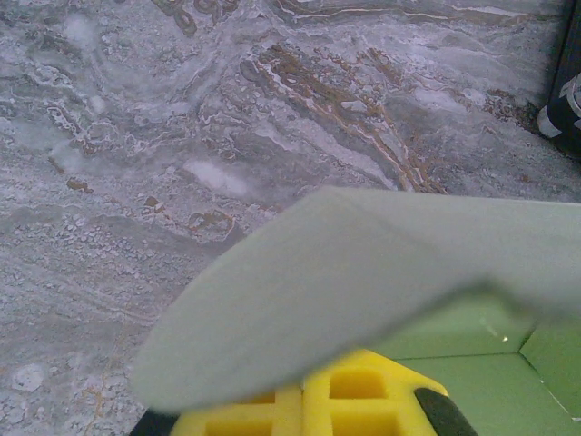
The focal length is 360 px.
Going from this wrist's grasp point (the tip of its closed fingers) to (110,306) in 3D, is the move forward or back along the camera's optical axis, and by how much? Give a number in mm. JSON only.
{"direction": "forward", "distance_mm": 60}

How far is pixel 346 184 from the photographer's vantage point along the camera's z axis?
0.655 ft

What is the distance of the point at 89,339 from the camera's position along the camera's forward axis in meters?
0.15

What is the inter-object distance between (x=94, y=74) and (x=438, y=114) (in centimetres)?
20.4

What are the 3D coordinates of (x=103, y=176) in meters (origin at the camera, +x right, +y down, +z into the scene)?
(-0.092, -0.020, 0.170)

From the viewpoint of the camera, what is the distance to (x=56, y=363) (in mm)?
142

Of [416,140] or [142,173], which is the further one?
[416,140]

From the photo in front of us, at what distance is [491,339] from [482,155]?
4.72 inches

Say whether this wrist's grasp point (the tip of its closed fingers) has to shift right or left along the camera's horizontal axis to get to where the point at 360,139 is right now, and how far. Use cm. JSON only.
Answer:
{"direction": "right", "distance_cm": 3.8}

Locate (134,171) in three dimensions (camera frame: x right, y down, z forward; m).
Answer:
(-0.079, -0.023, 0.174)

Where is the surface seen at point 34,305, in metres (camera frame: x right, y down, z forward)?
(-0.108, 0.036, 0.147)

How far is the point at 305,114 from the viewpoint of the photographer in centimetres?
20.8

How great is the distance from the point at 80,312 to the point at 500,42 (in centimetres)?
32.8

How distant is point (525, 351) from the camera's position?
173 millimetres

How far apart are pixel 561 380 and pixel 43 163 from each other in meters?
0.26

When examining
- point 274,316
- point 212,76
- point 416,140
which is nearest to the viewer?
point 274,316

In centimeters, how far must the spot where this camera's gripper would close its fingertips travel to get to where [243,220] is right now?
9.7

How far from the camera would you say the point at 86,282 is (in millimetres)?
154

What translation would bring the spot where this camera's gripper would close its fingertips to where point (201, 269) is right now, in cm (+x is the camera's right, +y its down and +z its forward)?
(-4.5, -1.1, 7.4)

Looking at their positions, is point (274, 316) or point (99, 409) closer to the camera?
point (274, 316)

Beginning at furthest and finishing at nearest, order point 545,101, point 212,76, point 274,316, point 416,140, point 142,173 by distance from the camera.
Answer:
point 545,101, point 416,140, point 212,76, point 142,173, point 274,316

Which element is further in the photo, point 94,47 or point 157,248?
point 94,47

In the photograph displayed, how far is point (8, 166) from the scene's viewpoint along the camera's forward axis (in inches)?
6.34

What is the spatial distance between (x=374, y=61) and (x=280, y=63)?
6.5cm

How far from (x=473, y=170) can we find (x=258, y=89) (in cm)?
14.3

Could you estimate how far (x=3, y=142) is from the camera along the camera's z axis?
164 millimetres

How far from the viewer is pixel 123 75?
7.42 inches
